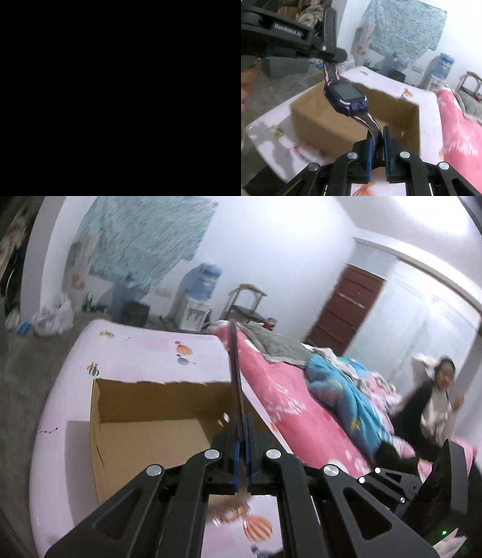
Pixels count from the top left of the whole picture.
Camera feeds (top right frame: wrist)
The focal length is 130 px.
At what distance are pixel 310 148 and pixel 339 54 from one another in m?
0.256

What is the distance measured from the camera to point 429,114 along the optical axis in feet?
1.673

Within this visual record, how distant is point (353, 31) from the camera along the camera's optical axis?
189.1cm

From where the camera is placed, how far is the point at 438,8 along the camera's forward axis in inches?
51.94

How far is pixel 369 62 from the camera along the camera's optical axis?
210.9 cm

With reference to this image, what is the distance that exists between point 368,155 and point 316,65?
1992mm

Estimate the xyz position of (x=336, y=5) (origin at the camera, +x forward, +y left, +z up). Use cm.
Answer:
(144.5, 40.5, 131.8)

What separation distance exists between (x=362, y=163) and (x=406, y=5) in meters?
2.207

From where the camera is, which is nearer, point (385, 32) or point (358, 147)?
point (358, 147)

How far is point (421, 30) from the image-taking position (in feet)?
5.293

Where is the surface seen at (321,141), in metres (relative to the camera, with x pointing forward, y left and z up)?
(0.252, 0.087, -0.091)

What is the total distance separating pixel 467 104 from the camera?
0.566 metres

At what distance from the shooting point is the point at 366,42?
1.920 meters

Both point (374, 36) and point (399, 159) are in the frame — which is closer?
point (399, 159)

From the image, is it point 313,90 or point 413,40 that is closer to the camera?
point 313,90

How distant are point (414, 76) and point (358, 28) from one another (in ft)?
4.192

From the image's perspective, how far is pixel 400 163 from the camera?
6.6cm
